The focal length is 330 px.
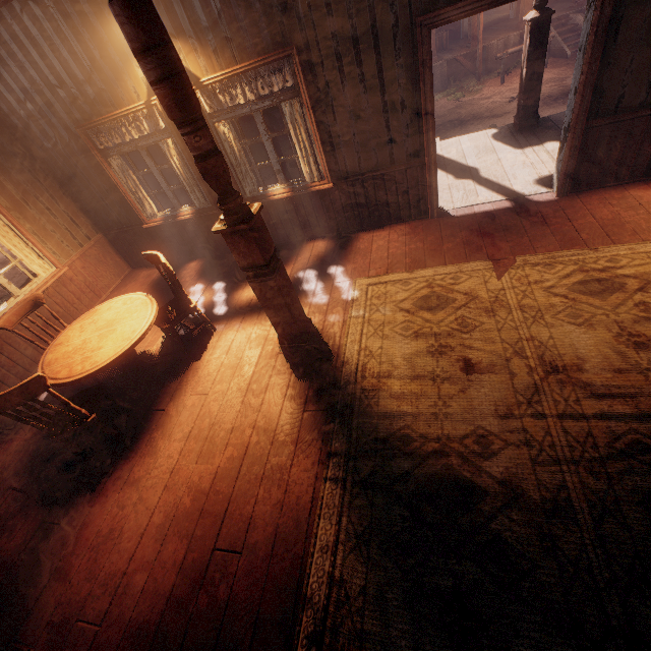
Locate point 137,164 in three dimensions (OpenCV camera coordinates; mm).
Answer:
(-8653, -7434, 15008)

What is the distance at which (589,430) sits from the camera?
2.36 m

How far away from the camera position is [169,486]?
304 centimetres

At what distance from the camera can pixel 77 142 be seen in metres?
5.07

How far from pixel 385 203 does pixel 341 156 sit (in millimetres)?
942

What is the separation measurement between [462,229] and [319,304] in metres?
2.27

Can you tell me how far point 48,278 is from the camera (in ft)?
17.4

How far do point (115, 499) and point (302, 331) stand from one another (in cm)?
243

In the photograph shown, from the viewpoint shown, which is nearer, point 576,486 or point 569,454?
point 576,486

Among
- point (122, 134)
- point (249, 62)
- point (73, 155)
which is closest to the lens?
point (249, 62)

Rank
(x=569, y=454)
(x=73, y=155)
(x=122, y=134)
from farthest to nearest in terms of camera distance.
(x=73, y=155), (x=122, y=134), (x=569, y=454)

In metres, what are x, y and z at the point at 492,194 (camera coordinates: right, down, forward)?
(2.52, -1.97, 4.90)

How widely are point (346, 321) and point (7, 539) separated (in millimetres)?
4001

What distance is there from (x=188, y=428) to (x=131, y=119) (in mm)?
4387

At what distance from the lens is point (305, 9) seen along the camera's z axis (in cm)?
355

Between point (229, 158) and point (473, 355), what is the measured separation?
4343 millimetres

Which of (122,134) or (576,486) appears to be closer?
(576,486)

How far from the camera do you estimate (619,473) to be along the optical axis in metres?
2.13

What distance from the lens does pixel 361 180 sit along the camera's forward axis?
4.75 m

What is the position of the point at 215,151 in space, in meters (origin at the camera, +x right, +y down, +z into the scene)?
(-0.82, -1.29, 2.41)

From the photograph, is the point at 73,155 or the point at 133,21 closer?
the point at 133,21

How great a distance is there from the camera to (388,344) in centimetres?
345

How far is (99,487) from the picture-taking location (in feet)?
10.7
